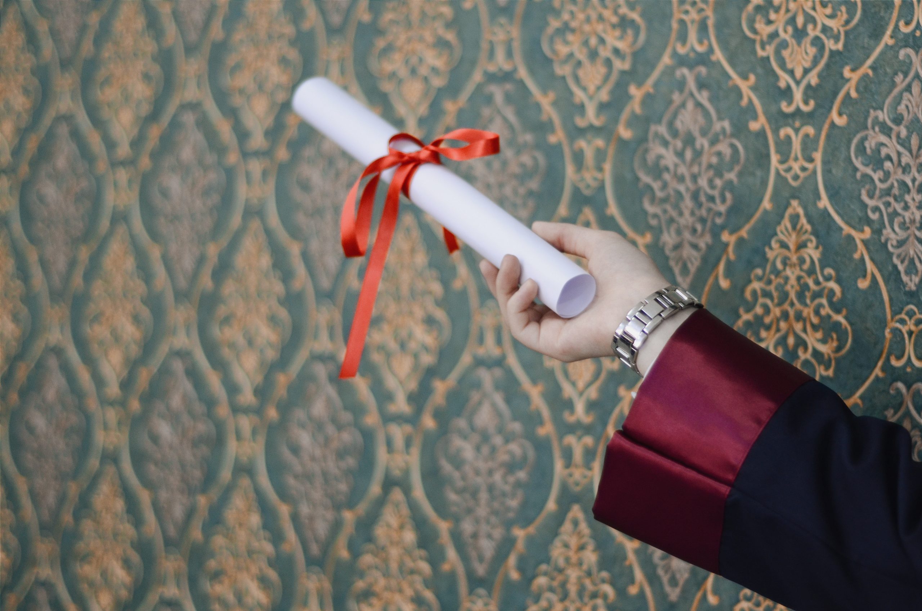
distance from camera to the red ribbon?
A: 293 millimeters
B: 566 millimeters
B
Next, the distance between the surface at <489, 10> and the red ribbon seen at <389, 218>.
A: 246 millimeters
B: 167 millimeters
A
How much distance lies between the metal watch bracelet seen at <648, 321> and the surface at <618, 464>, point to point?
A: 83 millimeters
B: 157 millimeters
A
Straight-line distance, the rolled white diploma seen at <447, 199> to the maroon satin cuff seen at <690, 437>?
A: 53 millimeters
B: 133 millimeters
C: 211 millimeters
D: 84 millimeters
C
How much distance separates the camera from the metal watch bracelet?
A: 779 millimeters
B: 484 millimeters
B
